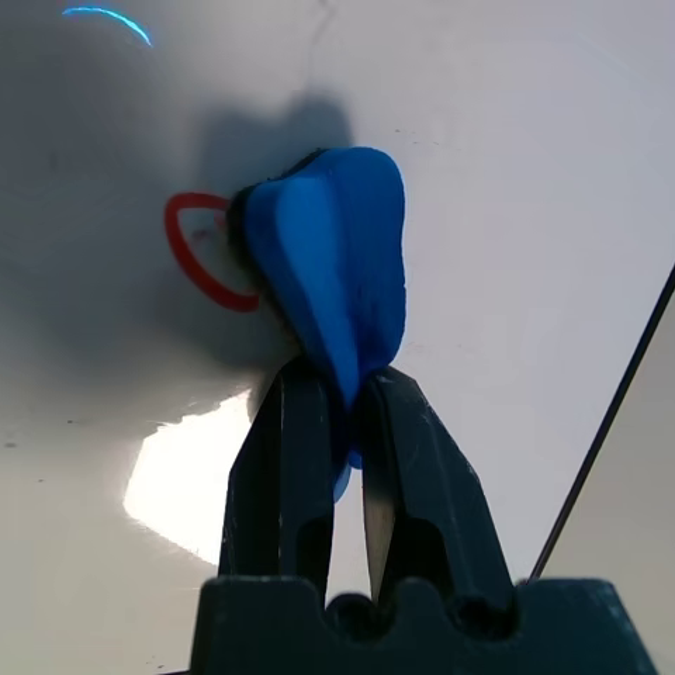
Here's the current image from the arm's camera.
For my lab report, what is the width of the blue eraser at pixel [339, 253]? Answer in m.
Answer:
Around 0.030 m.
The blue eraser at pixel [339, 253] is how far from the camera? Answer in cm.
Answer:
Around 10.7 cm.
